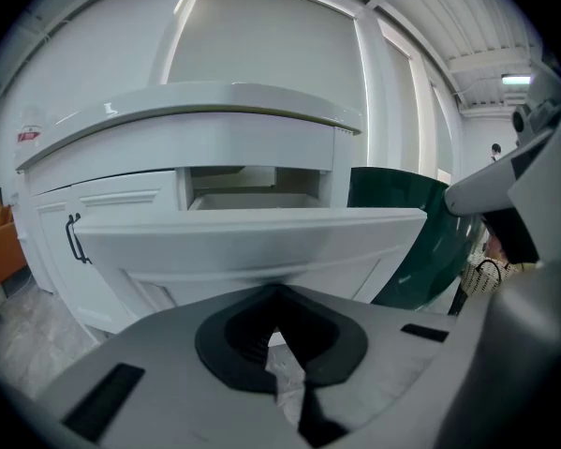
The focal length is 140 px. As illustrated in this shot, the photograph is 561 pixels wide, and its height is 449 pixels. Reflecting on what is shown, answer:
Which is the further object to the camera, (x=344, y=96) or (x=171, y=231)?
(x=344, y=96)

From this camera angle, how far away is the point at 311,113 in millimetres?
210

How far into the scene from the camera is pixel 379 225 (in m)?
0.104

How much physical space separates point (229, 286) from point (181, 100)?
26.1cm

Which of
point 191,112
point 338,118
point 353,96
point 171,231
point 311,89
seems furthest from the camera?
point 353,96

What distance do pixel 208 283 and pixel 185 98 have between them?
0.254m

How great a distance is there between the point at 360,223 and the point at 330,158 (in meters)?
0.209

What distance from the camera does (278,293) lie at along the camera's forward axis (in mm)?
100

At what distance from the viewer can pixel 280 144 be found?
223mm

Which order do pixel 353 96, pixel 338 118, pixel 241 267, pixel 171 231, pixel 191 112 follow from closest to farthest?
pixel 171 231, pixel 241 267, pixel 191 112, pixel 338 118, pixel 353 96

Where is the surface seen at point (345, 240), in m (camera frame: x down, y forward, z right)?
(0.012, 0.102, 0.049)

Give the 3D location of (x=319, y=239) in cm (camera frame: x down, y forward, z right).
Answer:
(1.1, 9.7, 2.7)

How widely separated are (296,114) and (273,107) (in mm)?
45

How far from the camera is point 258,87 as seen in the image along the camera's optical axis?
170 millimetres

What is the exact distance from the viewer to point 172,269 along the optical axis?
0.086m

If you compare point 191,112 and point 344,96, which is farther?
point 344,96

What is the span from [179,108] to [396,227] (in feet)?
1.052

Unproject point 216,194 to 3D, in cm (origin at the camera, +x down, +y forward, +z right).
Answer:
(-6.3, 27.9, -13.5)

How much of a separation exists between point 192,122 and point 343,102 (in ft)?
3.867

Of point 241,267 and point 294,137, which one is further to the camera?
point 294,137

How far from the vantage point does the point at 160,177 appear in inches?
7.21

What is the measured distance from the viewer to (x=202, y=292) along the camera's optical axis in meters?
0.098

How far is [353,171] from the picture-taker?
17.10 inches
